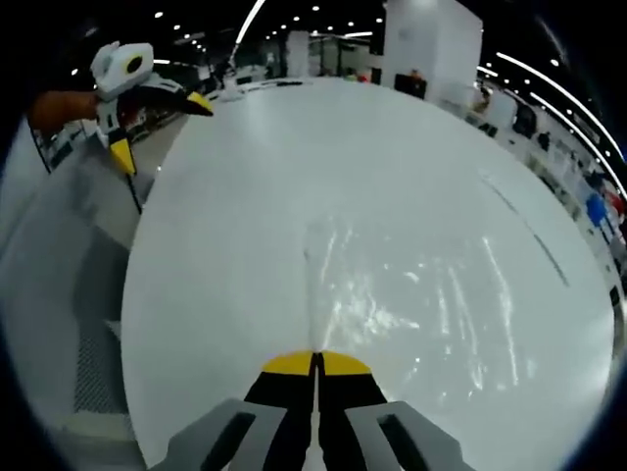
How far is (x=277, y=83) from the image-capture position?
0.839 m

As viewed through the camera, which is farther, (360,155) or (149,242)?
(360,155)

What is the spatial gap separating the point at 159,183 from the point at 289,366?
34.1cm

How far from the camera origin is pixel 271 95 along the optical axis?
648 millimetres

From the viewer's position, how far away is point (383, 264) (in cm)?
17.0

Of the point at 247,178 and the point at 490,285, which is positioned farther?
the point at 247,178

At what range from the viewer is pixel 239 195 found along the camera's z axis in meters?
0.225

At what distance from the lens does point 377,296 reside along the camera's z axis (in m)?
0.150

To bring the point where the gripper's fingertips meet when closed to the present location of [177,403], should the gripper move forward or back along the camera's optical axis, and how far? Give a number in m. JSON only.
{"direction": "back", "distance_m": 0.035}

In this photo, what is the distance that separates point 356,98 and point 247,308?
0.814 m

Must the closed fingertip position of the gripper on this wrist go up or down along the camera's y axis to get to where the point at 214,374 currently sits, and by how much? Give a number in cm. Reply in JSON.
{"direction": "down", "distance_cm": 2.9}

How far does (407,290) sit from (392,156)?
0.242 m

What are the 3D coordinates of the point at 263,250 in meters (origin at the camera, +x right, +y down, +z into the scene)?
(-0.044, 0.000, 0.176)

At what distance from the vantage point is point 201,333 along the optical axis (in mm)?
129

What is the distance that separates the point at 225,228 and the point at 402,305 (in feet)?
0.575

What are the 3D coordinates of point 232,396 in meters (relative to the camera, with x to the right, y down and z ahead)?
(-0.053, 0.096, 0.103)

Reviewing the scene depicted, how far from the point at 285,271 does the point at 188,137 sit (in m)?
0.459

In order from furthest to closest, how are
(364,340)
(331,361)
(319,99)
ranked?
(319,99), (364,340), (331,361)

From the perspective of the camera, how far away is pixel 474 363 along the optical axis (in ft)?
0.362

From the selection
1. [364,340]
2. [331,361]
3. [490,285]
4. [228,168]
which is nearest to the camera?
[331,361]

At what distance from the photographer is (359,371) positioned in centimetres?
8.1

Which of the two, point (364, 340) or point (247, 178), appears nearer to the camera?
point (364, 340)

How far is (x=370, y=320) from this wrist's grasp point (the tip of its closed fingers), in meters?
0.032

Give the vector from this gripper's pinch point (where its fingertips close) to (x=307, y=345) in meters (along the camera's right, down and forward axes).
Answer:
(-0.016, 0.009, 0.001)

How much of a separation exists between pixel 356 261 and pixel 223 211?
0.485 feet

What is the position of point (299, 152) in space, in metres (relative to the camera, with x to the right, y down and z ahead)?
(-0.023, -0.150, 0.292)

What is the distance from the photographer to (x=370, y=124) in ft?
1.327
